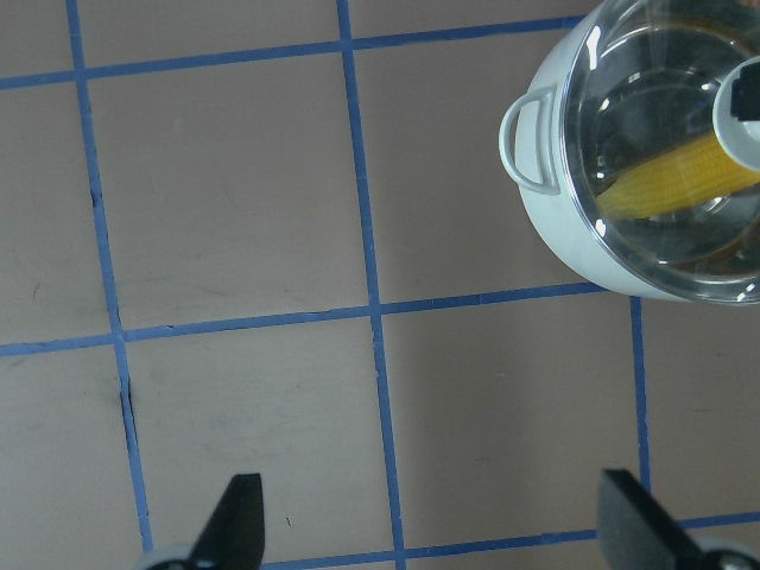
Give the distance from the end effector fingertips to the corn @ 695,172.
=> around 36.0 centimeters
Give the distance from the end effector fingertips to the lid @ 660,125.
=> around 40.6 centimeters
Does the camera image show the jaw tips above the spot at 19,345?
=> no
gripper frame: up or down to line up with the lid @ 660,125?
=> up
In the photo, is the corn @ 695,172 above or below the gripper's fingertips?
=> above
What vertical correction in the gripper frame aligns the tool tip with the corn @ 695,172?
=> up 11.6 centimeters
